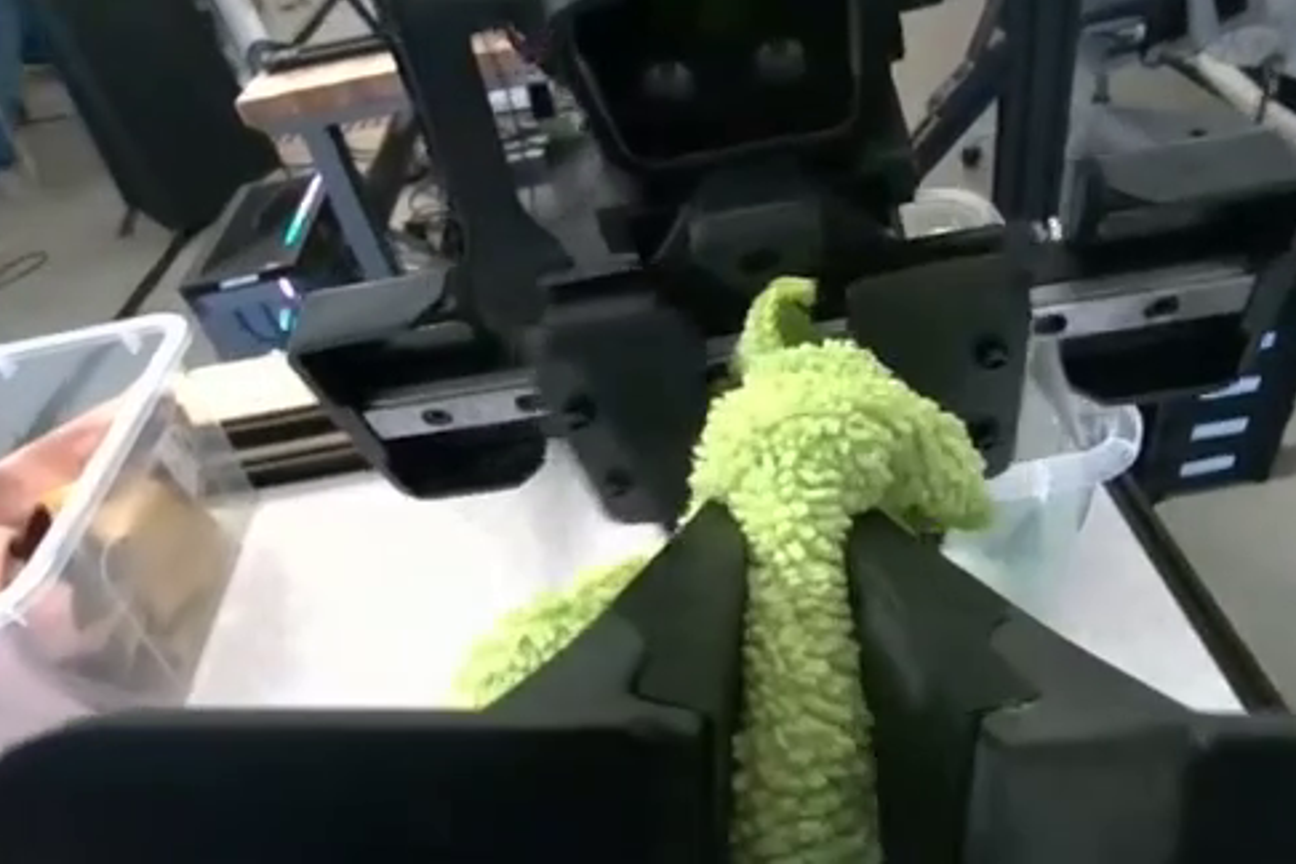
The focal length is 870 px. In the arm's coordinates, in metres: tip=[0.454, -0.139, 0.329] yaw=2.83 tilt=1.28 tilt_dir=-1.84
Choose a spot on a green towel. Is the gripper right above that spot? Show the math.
Green towel: pixel (793, 604)
Where the gripper would land: (792, 542)
Gap right in the image ≈ 0.000 m
Gap up in the image ≈ -0.021 m
Image right, in the arm's axes = (cos(yaw), sin(yaw)) = (cos(2.83), sin(2.83)) = (-0.952, 0.307)
Image up, in the arm's axes = (-sin(yaw), cos(yaw)) = (-0.307, -0.952)
Move = gap right × image right + gap up × image up = 0.000 × (-0.952, 0.307) + (-0.021) × (-0.307, -0.952) = (0.006, 0.020) m
Target = tip + move = (0.454, -0.139) + (0.006, 0.020) = (0.460, -0.119) m
Distance to move = √(0.006² + 0.020²) = 0.021 m
Lined up (within 0.02 m)? 0.021 ≥ 0.02, so no
